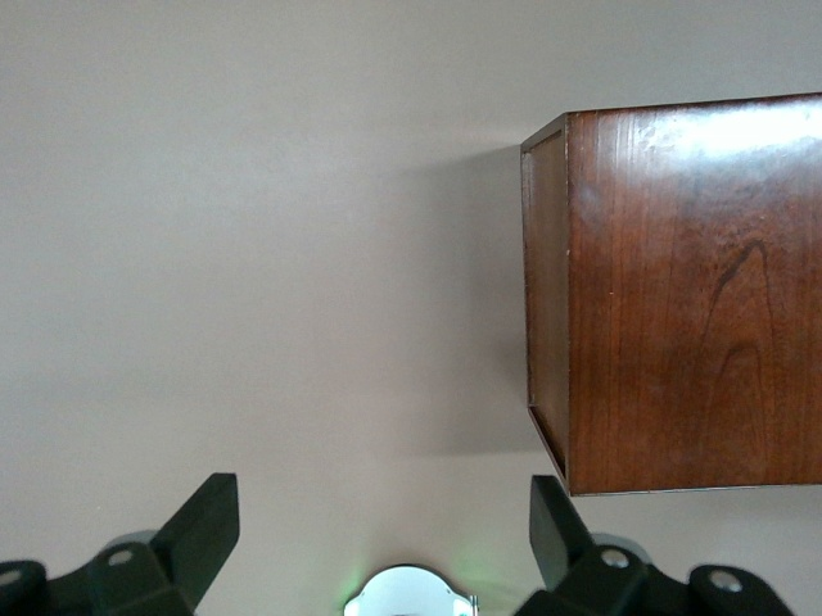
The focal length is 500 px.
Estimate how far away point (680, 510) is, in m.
0.693
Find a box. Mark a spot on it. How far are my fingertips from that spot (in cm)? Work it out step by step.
Where the fingertips would meet: at (383, 501), depth ≈ 16.4 cm
Box: at (694, 295), depth ≈ 42.4 cm
Forward = object depth - fingertip depth = 42.4 - 16.4 = 26.0 cm
Right of the fingertips ≈ 25.0 cm
Down from the fingertips ≈ -7.7 cm
Total distance = √(forward² + right² + down²) = √(26.0² + 25.0² + (-7.7)²) = 36.9 cm
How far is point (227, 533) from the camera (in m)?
0.150
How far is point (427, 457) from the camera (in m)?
0.690
